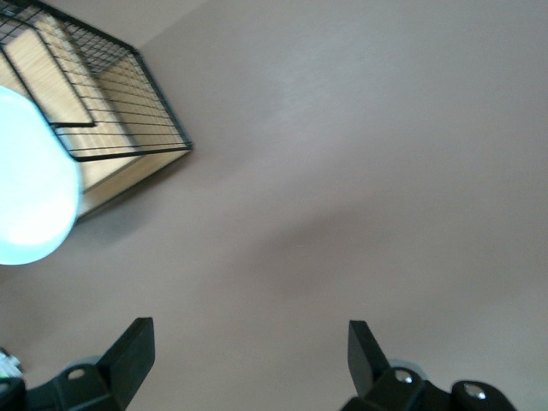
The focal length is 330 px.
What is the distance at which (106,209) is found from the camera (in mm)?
528

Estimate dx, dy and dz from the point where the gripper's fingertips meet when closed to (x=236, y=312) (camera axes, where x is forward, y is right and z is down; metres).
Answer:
(0.377, -0.054, 0.114)

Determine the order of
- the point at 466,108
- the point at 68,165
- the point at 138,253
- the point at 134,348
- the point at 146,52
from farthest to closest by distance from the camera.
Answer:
the point at 138,253 → the point at 146,52 → the point at 466,108 → the point at 68,165 → the point at 134,348

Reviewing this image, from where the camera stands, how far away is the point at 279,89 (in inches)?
17.97

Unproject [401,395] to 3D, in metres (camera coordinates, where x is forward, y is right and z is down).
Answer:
(0.096, 0.036, 0.055)

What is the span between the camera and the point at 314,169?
0.475 metres

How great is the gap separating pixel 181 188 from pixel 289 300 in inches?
9.50

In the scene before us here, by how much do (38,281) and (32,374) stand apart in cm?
20.1

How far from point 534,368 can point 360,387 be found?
55.1cm

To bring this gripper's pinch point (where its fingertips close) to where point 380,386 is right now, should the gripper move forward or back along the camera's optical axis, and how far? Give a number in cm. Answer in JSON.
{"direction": "back", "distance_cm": 6.4}

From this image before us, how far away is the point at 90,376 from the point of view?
106 mm

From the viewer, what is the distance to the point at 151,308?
55.8 cm

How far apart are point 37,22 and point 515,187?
585mm

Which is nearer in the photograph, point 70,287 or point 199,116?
point 199,116

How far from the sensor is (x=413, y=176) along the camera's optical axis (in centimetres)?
46.0

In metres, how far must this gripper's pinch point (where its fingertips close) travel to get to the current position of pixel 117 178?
0.299

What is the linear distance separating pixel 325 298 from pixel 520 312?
285 mm

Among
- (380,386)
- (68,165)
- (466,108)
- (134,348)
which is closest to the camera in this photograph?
(380,386)

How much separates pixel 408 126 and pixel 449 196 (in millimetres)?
114

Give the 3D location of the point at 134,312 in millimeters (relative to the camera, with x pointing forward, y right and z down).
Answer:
(564, -244, 182)

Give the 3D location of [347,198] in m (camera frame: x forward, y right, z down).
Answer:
(0.478, 0.102, -0.012)

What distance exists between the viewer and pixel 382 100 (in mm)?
443

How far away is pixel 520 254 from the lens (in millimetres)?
466

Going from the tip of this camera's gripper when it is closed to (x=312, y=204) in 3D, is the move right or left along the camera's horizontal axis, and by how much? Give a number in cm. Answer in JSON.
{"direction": "right", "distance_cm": 6.5}

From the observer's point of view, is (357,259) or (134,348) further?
(357,259)

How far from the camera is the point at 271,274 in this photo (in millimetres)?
518
